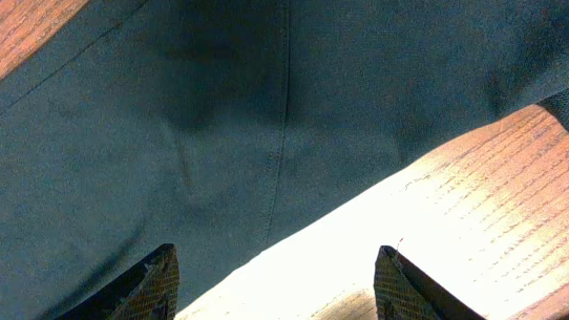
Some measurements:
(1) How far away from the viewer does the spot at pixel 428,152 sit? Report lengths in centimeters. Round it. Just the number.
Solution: 15
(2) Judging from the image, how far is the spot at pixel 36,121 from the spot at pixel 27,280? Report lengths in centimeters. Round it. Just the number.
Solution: 9
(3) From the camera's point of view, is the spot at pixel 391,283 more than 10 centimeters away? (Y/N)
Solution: N.
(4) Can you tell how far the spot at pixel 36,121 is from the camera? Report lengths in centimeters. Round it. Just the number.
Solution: 15
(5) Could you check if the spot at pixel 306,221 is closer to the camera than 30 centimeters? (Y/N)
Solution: Y.
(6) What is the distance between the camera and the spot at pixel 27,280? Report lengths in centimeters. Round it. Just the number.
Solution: 18
